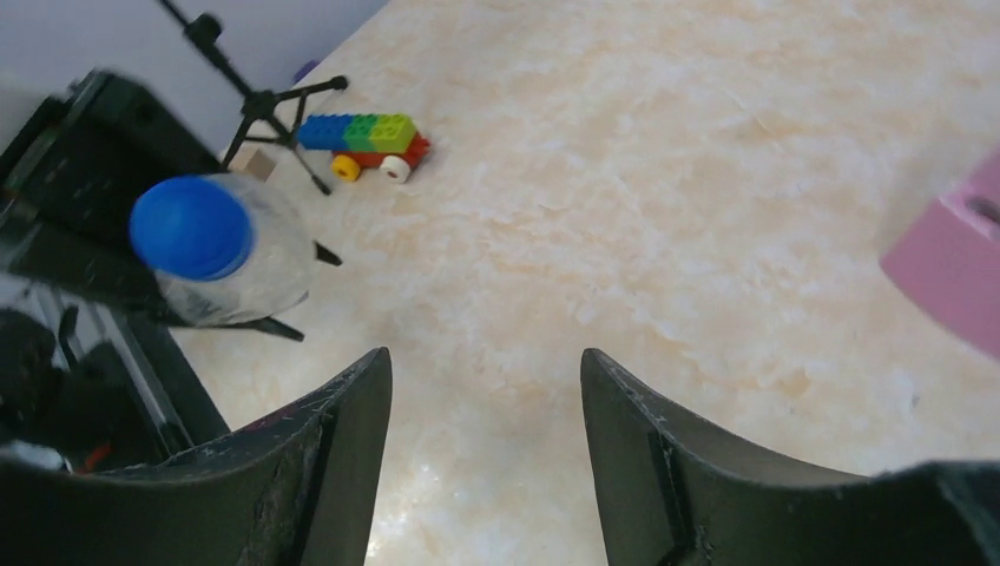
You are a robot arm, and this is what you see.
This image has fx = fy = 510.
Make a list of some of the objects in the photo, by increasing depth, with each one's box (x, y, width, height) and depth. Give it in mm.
1. pink box: [881, 151, 119, 207]; 268 mm
2. black tripod: [158, 0, 191, 195]; 476 mm
3. toy block car: [298, 114, 132, 70]; 476 mm

